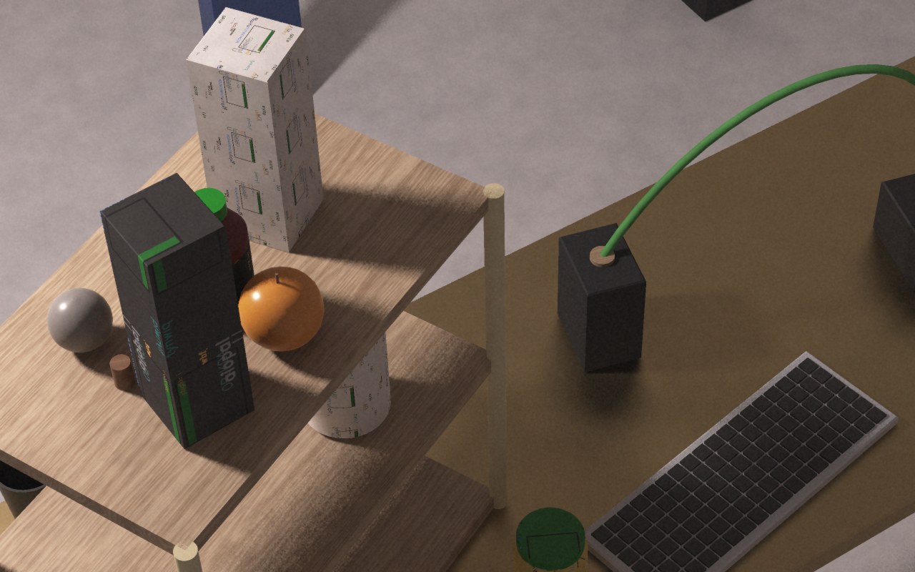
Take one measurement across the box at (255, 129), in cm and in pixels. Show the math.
Real size ≈ 10.0 cm
Endpoints: (198, 135), (315, 123)
Size in pixels = sqrt((315 - 198)^2 + (135 - 123)^2) = 118 px
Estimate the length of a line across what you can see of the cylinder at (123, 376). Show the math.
Real size ≈ 3.0 cm
Endpoints: (118, 354), (126, 389)
Size in pixels = sqrt((126 - 118)^2 + (389 - 354)^2) = 36 px
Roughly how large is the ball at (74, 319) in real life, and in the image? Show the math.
Real size ≈ 5.2 cm
Endpoints: (47, 319), (112, 319)
Size in pixels = 112 - 47 = 65 px
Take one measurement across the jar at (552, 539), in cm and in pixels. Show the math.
Real size ≈ 7.1 cm
Endpoints: (514, 539), (586, 539)
Size in pixels = 586 - 514 = 72 px
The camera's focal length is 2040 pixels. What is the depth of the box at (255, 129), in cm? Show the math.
Depth = focal length * real size / size in pixels = 2040 * 10.0 / 118 = 172.9 cm
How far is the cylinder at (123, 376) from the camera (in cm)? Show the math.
Depth = focal length * real size / size in pixels = 2040 * 3.0 / 36 = 170.0 cm
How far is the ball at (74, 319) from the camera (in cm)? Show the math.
Depth = focal length * real size / size in pixels = 2040 * 5.2 / 65 = 163.2 cm
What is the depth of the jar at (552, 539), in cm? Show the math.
Depth = focal length * real size / size in pixels = 2040 * 7.1 / 72 = 201.2 cm
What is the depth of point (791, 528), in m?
2.122
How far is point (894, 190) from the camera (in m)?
2.332
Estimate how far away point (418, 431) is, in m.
1.912
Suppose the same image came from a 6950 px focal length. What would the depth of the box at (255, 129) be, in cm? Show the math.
Depth = focal length * real size / size in pixels = 6950 * 10.0 / 118 = 589.0 cm
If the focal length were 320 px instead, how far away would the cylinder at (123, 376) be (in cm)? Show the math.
Depth = focal length * real size / size in pixels = 320 * 3.0 / 36 = 26.7 cm
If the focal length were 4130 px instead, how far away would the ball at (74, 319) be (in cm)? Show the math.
Depth = focal length * real size / size in pixels = 4130 * 5.2 / 65 = 330.4 cm
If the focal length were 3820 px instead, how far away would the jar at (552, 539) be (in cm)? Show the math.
Depth = focal length * real size / size in pixels = 3820 * 7.1 / 72 = 376.7 cm
